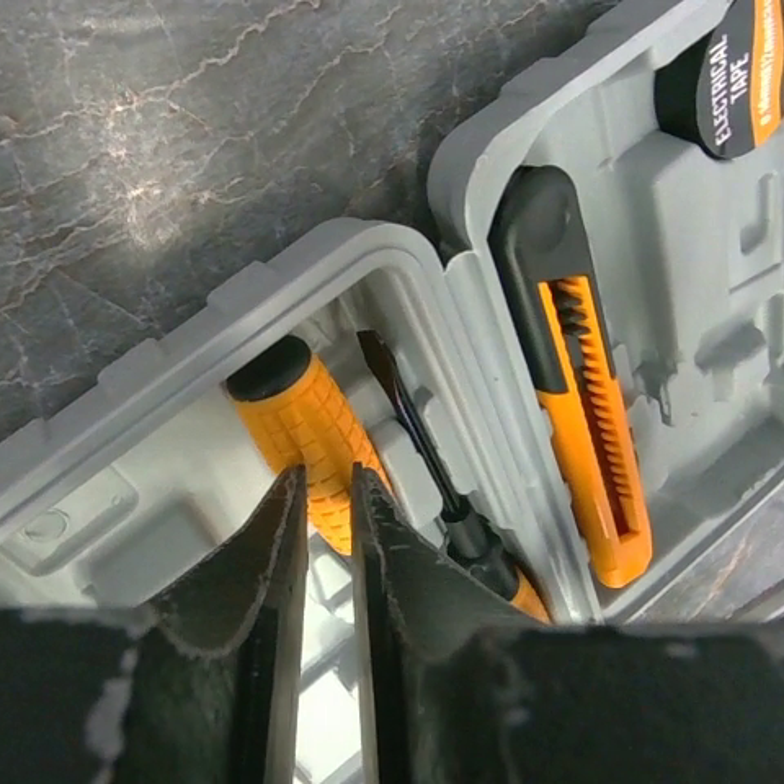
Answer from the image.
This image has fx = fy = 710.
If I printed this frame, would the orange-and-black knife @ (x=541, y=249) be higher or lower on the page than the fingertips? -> Higher.
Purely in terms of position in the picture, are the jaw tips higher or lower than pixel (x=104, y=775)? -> Higher.
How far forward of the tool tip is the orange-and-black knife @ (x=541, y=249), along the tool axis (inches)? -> Approx. 1.7 inches.
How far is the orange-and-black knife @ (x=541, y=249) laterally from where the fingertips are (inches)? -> Right by 1.9 inches.
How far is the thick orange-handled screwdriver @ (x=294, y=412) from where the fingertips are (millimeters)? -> Approx. 20 millimeters.
